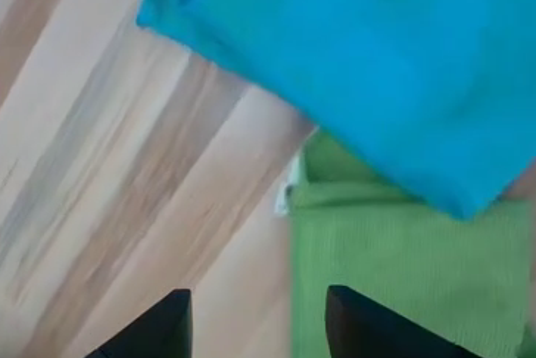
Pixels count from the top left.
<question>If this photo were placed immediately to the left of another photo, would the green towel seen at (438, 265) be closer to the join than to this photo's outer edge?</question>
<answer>yes</answer>
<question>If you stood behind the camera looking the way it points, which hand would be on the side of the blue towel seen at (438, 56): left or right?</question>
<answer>right</answer>
